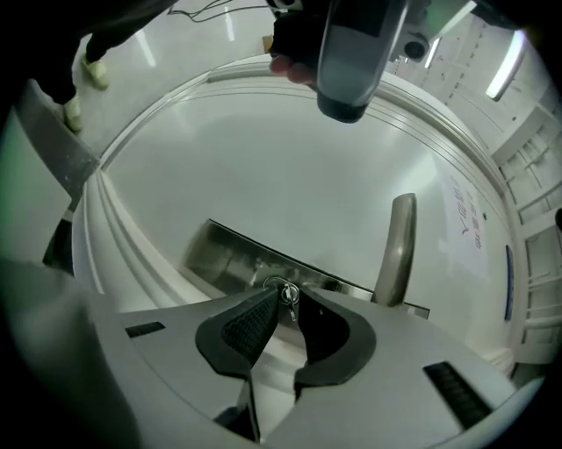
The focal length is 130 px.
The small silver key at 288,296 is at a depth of thirteen centimetres.
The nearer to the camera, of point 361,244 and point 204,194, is point 361,244.
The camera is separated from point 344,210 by seventeen centimetres.
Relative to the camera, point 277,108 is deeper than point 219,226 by thirteen centimetres.
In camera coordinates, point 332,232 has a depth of sixteen centimetres.
